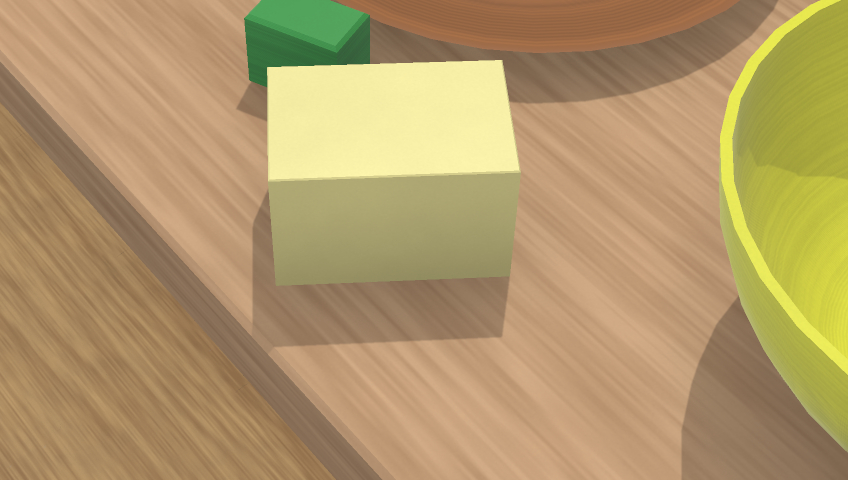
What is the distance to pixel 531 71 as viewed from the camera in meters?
0.49

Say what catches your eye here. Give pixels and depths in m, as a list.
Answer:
- block (391, 172): 0.394 m

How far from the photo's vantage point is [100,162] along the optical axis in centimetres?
45.6

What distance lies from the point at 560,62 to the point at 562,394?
13.6cm

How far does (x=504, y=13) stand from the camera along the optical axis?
490mm

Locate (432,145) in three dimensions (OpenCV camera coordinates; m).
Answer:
(0.002, -0.026, 0.401)

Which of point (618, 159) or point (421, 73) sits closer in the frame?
point (421, 73)

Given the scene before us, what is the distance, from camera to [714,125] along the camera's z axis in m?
0.47

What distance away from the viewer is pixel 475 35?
47.7 cm

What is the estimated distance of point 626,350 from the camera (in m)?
0.41

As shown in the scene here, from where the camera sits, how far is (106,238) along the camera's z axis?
155.5 centimetres

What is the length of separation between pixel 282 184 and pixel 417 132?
41 mm

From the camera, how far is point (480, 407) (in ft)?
1.30

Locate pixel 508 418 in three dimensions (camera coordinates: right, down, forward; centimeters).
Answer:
(2.3, 4.8, 39.5)

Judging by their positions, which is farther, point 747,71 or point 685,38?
point 685,38

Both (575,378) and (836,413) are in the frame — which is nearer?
(836,413)

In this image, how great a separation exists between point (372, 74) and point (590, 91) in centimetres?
9.3

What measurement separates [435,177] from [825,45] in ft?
0.38
